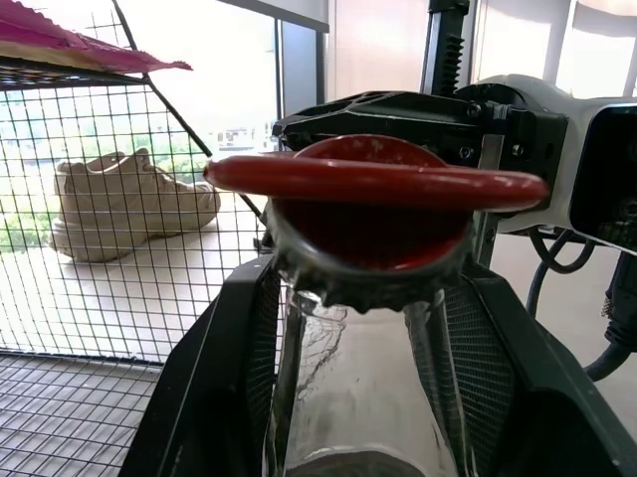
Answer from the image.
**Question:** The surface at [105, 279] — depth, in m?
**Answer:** 0.458

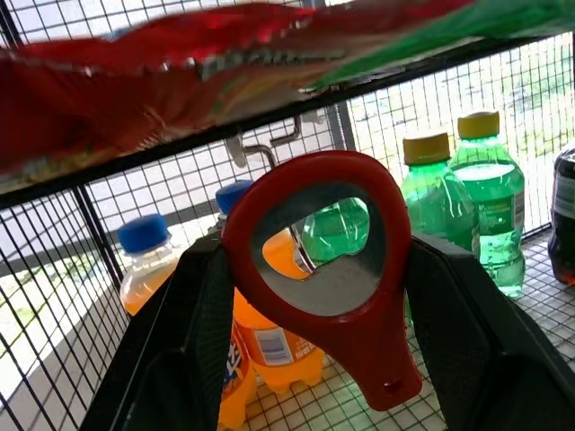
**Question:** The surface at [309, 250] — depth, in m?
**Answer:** 0.247

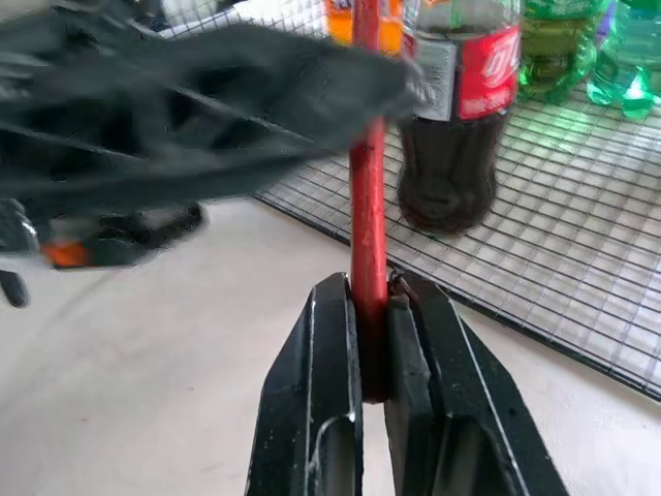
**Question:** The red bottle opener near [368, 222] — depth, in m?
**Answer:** 0.081

